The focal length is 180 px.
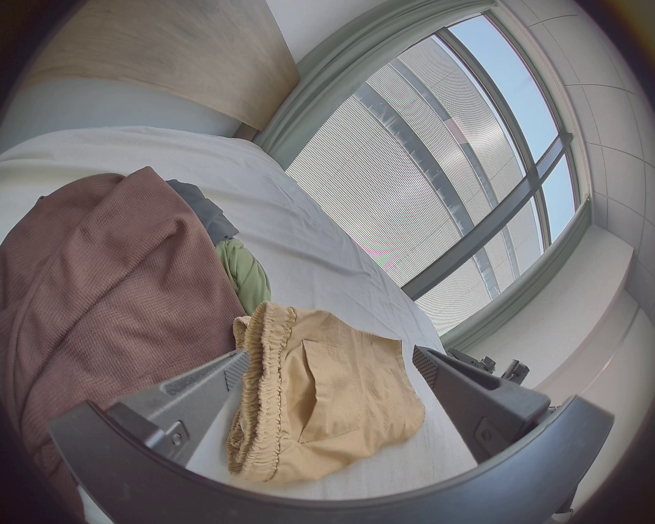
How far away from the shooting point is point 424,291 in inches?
52.94

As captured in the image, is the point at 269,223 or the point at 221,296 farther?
the point at 269,223

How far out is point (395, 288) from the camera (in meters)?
1.095

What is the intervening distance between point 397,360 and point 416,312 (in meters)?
0.857

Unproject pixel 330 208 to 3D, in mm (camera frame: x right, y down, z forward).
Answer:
(21, -364, 1157)

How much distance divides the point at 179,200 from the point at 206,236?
2.09 inches

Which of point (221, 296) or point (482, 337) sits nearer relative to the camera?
point (221, 296)

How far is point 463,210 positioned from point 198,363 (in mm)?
1624

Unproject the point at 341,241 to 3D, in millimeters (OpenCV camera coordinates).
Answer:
(72, -103, 860)

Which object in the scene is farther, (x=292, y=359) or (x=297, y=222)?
(x=297, y=222)

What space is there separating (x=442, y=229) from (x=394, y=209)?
1.469ft

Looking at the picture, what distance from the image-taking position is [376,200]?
1.126 metres

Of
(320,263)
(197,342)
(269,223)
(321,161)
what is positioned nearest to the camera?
(197,342)

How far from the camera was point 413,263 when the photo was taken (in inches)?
53.38

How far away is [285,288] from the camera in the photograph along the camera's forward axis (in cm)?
32.5

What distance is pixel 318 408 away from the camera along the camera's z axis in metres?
0.150

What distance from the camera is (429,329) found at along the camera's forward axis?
3.750 ft

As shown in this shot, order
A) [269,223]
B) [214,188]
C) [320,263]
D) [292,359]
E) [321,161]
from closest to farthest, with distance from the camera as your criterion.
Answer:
[292,359], [214,188], [269,223], [320,263], [321,161]

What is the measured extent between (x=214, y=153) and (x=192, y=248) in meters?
0.476

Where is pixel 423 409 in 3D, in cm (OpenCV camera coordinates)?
(24.5, 37.5, 33.5)

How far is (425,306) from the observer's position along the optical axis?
1438mm

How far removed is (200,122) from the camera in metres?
0.460

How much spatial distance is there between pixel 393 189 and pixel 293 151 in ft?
2.225
